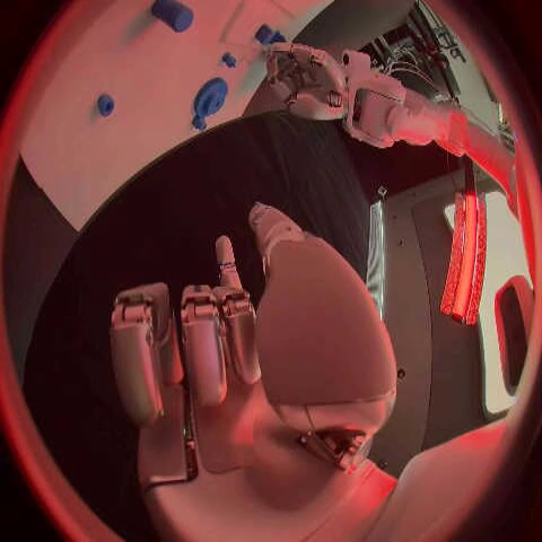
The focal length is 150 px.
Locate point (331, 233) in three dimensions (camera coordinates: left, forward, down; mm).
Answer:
(-530, 1179, -248)

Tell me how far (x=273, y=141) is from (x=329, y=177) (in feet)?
2.402

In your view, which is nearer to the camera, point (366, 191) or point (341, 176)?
point (341, 176)

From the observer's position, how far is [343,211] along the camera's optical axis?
55.92 inches

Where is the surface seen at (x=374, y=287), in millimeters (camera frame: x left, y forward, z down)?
(-1234, 1497, 154)

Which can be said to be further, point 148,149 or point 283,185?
point 283,185

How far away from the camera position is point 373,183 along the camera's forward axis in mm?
2128

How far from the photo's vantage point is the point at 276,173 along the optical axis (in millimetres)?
843

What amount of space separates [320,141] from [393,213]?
1.495m

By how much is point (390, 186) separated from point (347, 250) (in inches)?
70.18

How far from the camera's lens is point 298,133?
1.117 m

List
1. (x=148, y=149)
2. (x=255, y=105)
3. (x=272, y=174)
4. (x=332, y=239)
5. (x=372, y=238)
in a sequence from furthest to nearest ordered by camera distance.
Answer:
(x=372, y=238), (x=332, y=239), (x=272, y=174), (x=255, y=105), (x=148, y=149)

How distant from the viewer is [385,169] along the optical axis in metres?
1.868

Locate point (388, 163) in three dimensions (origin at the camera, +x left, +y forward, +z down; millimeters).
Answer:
(-1987, 1771, -1407)

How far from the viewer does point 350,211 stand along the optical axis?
1555 mm

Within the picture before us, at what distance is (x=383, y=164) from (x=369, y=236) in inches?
42.64

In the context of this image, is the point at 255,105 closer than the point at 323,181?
Yes

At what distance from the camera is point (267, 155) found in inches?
32.17

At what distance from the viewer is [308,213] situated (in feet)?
3.302

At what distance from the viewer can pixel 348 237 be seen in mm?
1393

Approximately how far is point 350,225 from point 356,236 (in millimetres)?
158

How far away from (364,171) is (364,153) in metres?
0.257

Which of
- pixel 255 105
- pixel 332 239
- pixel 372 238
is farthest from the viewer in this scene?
pixel 372 238
